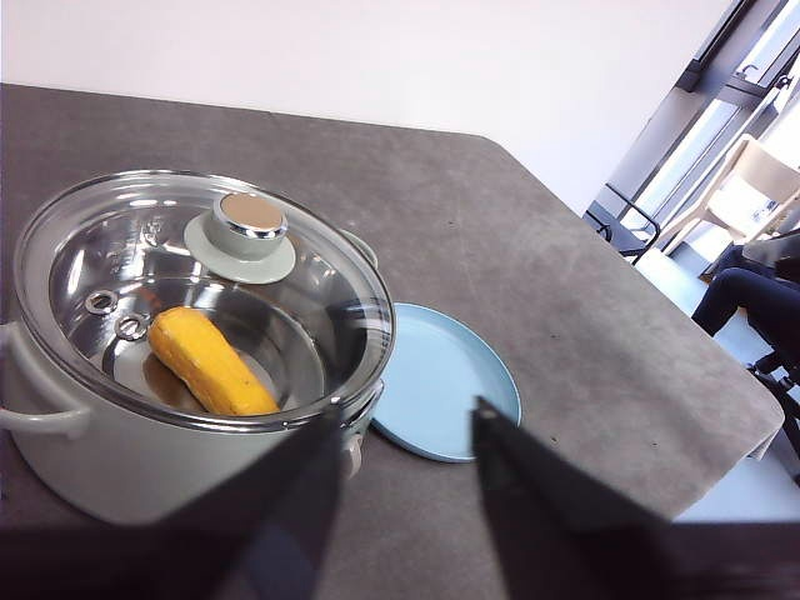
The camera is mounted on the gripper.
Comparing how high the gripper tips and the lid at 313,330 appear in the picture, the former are lower.
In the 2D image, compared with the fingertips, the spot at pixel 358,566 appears lower.
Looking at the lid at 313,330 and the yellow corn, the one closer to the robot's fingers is the yellow corn.
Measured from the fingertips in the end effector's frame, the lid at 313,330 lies 3.2 inches left, 4.7 inches down and 12.8 inches forward.
